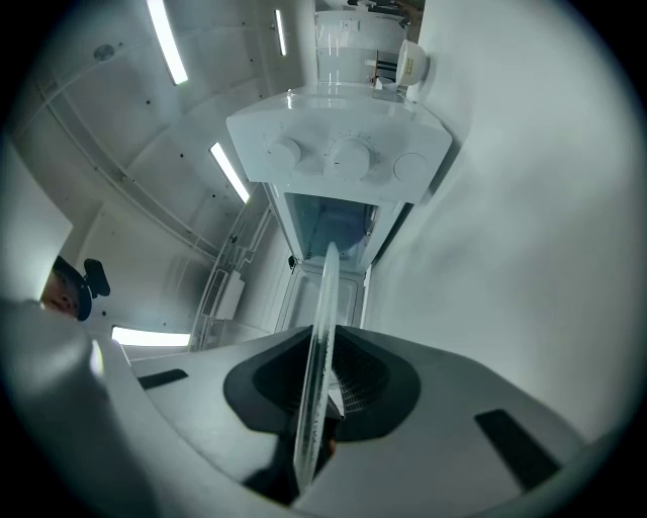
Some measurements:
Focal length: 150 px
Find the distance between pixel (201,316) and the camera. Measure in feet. Approx. 7.5 ft.
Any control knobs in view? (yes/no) Yes.
